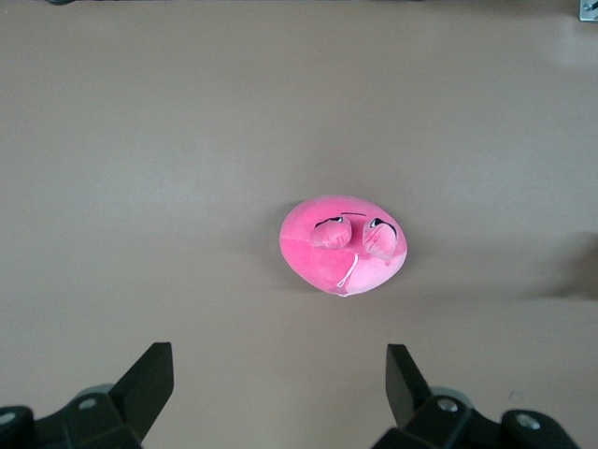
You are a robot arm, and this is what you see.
For the pink toy at [341, 242], is its width over 40 centimeters? Answer: nope
From the camera, how far is the pink toy at [341, 242]? Answer: approx. 44.1 centimeters
